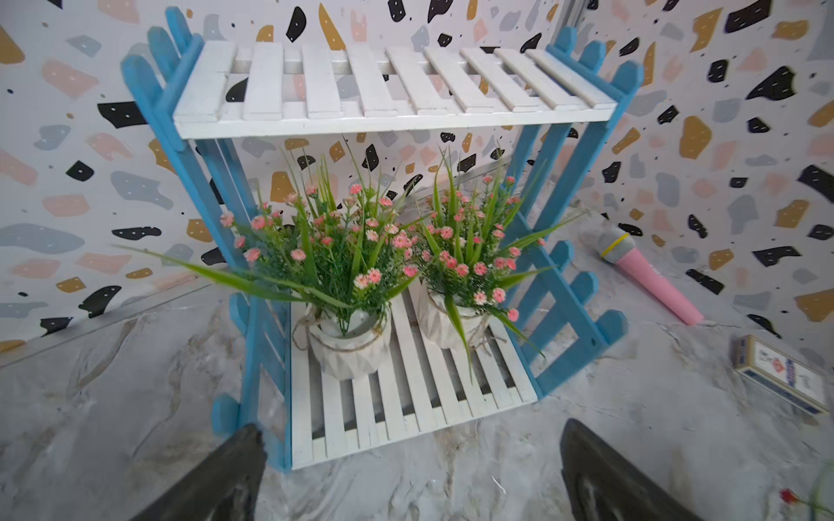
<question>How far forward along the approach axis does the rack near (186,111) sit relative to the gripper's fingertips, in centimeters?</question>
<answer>10.3 centimeters</answer>
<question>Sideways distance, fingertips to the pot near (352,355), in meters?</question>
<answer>Left: 0.058 meters</answer>
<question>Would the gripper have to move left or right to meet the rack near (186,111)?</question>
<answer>Left</answer>
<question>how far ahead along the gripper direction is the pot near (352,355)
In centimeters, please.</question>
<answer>15.7 centimeters</answer>
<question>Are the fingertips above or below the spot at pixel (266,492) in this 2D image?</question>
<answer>Above</answer>
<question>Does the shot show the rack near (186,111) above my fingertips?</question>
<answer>Yes</answer>
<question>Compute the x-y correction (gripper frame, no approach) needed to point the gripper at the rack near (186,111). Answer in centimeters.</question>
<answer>Left: 11.3 centimeters / up: 8.9 centimeters</answer>
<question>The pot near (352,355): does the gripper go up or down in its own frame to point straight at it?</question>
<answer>Down</answer>
